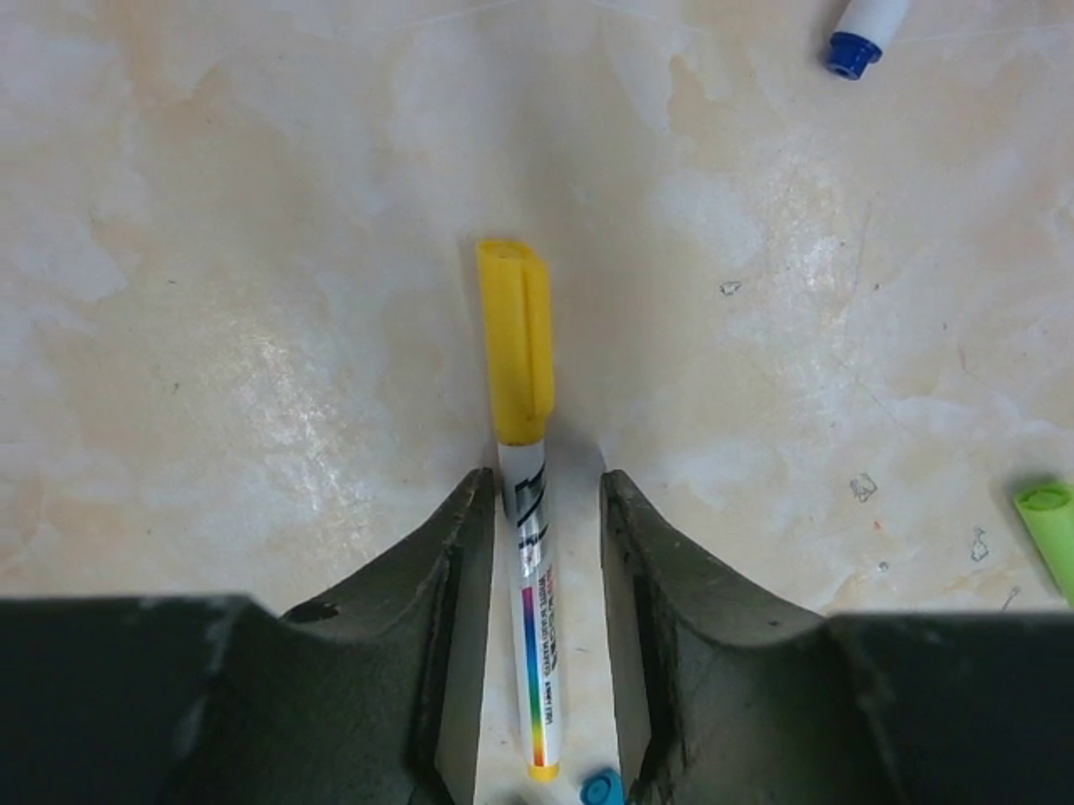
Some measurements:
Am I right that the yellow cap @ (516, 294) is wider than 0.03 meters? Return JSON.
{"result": false}
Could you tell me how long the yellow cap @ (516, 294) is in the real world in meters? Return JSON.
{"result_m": 0.042}
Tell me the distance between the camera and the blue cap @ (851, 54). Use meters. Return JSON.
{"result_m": 0.117}
